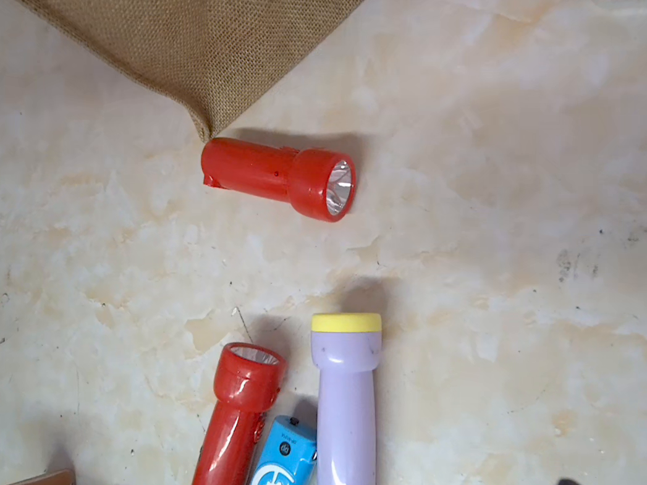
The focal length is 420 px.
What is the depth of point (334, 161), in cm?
27.4
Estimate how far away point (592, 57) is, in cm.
26.4
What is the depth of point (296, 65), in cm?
34.4
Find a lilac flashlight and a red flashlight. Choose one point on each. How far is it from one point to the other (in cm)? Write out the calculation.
Lilac flashlight: pixel (346, 335), depth: about 25.1 cm
Red flashlight: pixel (251, 369), depth: about 27.2 cm
Gap in the image plane: about 6.6 cm
Depth gap = 27.2 - 25.1 = 2.1 cm
Distance = sqrt(gap in the image plane^2 + depth gap^2) = sqrt(6.6^2 + 2.1^2) = 6.9 cm
